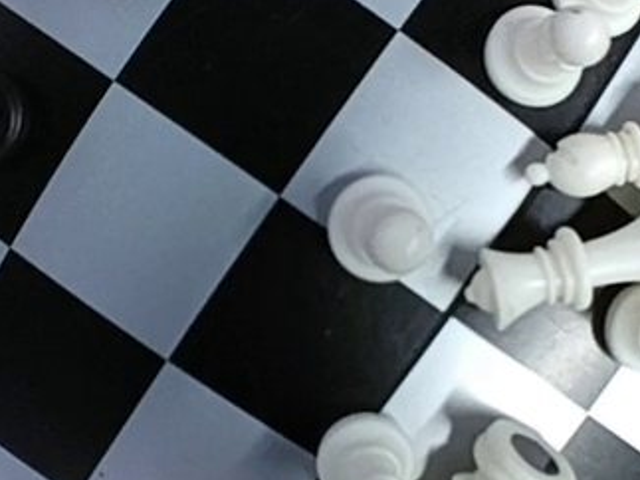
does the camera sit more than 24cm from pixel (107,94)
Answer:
no
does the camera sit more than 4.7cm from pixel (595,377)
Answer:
yes
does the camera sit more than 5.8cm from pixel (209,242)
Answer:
yes
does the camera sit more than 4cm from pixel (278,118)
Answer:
yes
